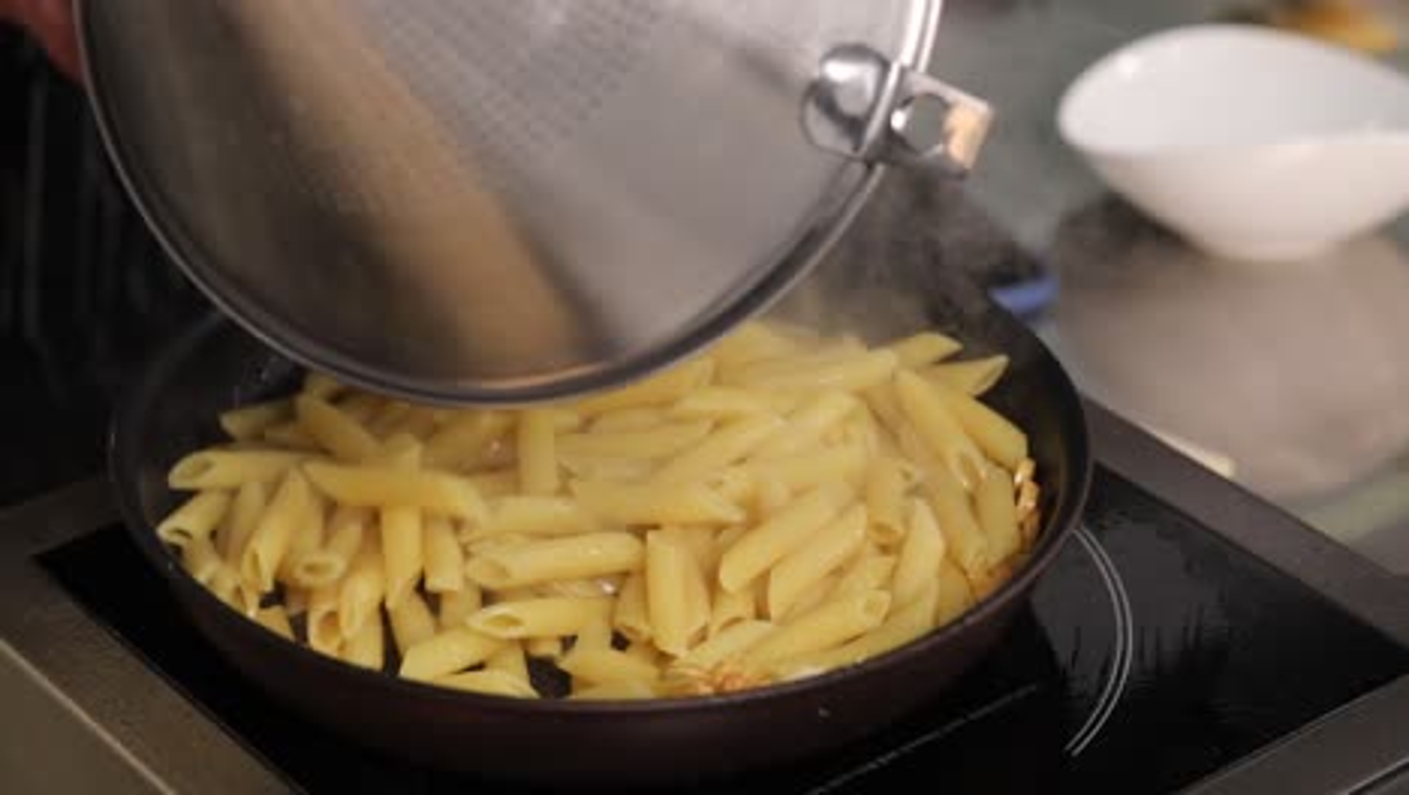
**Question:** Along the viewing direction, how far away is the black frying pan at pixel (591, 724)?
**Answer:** 83.6 cm

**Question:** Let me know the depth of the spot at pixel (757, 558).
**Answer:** 92.6 cm

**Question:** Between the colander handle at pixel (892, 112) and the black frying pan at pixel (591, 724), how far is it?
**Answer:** 18.1 cm

